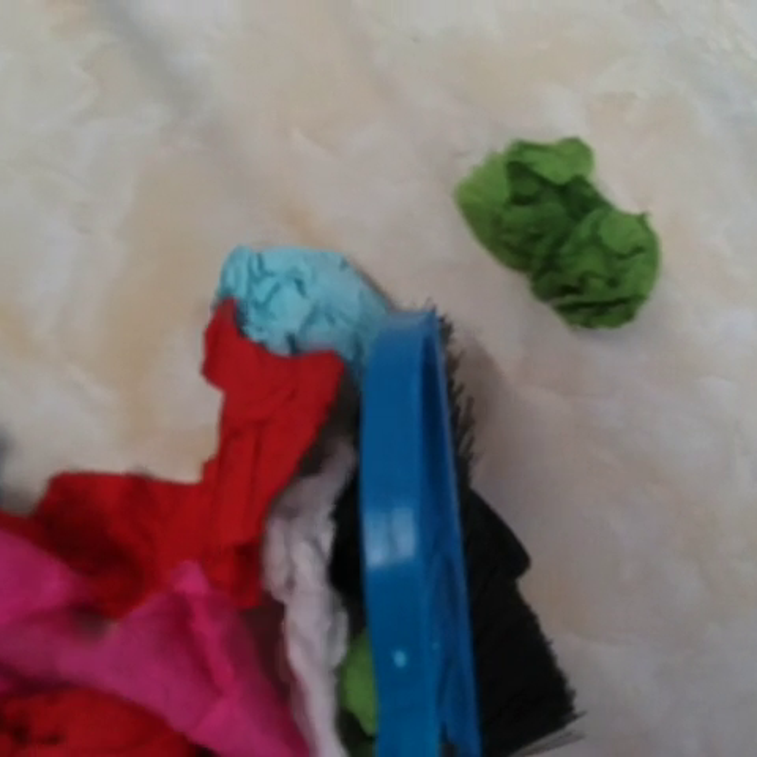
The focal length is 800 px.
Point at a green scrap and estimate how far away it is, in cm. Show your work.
Position in the image: (535, 212)
Edges: (498, 153), (636, 311)
Apparent size = sqrt((636 - 498)**2 + (311 - 153)**2) = 210 px
Physical size ~ 4.9 cm
Depth = focal length * physical size / apparent size = 800 * 4.9 / 210 = 18.7 cm
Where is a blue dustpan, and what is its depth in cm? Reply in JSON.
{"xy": [413, 552], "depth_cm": 9.9}
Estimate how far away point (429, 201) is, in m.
0.199
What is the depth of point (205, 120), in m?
0.189
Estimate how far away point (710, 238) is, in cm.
22.0
